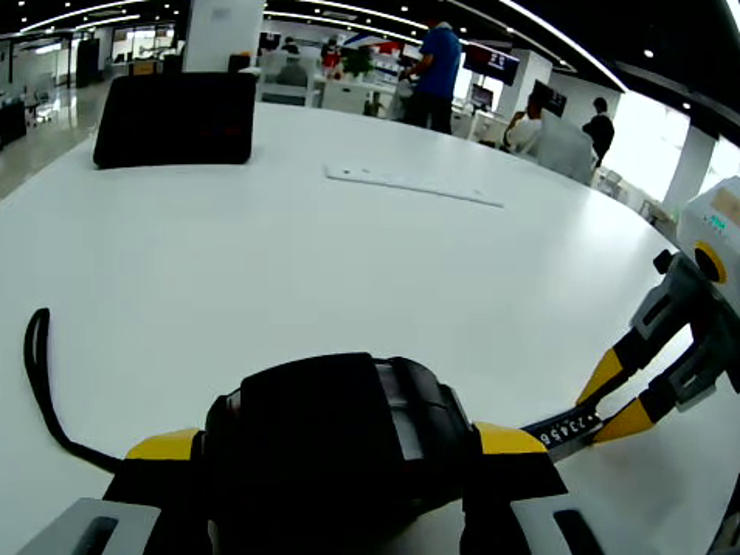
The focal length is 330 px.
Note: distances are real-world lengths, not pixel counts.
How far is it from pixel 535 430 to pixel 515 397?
3.1 cm

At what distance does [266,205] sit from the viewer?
0.321 meters

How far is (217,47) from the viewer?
399.4 cm

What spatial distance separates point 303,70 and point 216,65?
3.056 metres

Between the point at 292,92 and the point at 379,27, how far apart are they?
4.389 metres

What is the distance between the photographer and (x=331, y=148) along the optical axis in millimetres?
544

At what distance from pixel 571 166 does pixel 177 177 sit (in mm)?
1679

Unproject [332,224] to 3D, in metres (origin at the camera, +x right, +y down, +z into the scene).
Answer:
(-0.036, -0.052, 0.320)

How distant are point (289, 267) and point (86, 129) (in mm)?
4473

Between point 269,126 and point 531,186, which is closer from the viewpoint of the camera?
point 269,126

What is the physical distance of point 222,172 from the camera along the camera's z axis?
0.368 meters

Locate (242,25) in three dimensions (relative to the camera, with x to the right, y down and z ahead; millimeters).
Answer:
(-2012, -4140, 3943)

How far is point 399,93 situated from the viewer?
2.833m

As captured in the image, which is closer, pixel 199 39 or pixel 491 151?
pixel 491 151

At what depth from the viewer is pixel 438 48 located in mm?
2388

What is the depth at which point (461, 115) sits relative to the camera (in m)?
3.388

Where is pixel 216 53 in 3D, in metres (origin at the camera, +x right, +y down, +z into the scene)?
(-2.449, -3.672, 4.047)

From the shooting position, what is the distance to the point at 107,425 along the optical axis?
11.2 cm

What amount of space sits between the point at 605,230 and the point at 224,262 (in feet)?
2.658

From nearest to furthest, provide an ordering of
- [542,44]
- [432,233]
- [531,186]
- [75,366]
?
[75,366] → [432,233] → [531,186] → [542,44]

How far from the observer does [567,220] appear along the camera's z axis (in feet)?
1.907

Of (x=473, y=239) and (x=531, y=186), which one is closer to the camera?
(x=473, y=239)

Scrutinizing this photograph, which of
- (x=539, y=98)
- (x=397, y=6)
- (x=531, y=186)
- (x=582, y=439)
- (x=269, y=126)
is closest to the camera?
(x=582, y=439)
